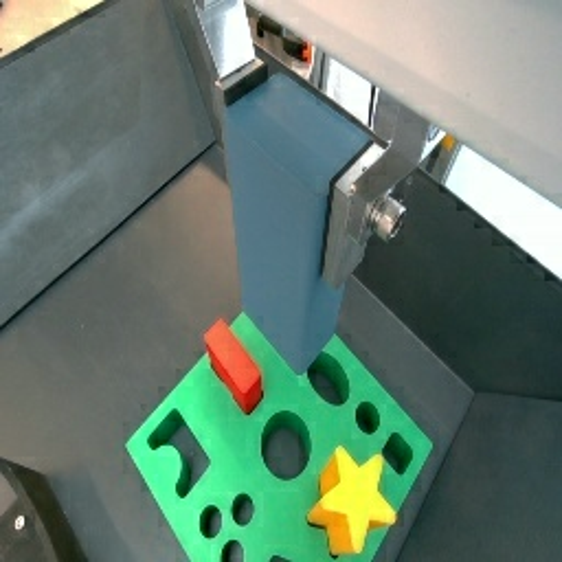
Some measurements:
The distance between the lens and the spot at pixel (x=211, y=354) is 353 mm.
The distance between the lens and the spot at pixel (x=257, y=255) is 160 mm.
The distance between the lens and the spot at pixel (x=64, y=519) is 364 mm.
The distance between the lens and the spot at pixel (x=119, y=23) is 516 mm.
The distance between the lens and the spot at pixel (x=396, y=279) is 453 mm.
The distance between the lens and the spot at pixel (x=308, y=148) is 120 mm.
